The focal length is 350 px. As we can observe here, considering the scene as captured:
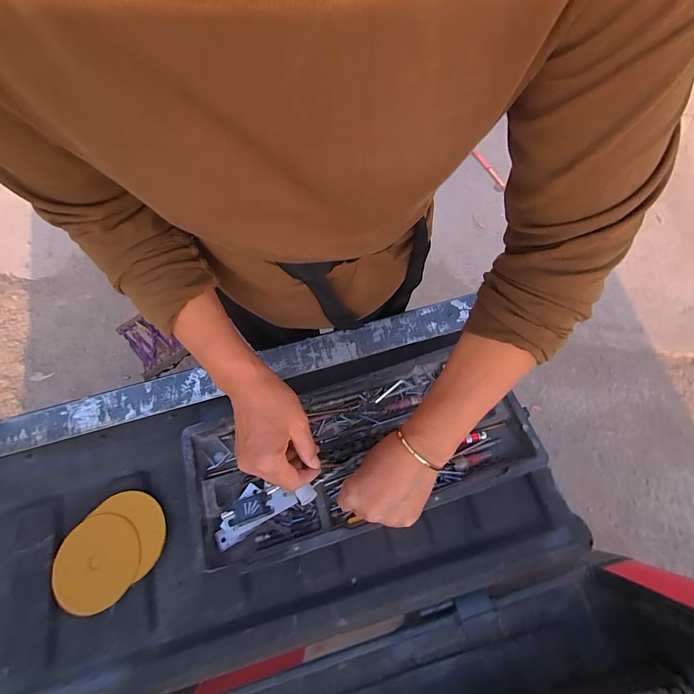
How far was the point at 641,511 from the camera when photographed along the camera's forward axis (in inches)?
44.52

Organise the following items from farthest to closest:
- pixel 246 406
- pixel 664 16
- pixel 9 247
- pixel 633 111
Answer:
1. pixel 9 247
2. pixel 246 406
3. pixel 633 111
4. pixel 664 16

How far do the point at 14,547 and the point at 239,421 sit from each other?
37.8 centimetres

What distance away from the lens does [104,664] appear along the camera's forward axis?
1.299 ft

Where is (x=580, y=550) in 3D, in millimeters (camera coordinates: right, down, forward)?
(281, 244, 422)

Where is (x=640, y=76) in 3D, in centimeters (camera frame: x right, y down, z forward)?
(14.8, -13.7, 17.8)

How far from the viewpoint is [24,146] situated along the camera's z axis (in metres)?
0.229

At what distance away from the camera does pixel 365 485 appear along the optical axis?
35.4 centimetres

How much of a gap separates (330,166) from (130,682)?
554 millimetres

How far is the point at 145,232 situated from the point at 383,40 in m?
0.266

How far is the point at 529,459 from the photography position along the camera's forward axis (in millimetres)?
421

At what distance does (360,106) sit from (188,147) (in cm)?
9.7

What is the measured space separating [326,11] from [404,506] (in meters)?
0.368

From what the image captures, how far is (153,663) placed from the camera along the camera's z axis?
0.392m

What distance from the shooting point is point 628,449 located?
3.976ft

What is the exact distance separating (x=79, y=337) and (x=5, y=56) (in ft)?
5.196

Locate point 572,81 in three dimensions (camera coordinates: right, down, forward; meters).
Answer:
(0.121, -0.143, 0.189)

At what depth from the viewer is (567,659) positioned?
41.0 cm

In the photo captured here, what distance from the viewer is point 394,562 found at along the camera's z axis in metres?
0.425

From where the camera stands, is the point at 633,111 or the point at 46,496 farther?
the point at 46,496

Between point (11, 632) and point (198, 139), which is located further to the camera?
point (11, 632)

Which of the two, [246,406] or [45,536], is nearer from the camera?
[246,406]

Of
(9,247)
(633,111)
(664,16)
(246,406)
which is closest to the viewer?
(664,16)
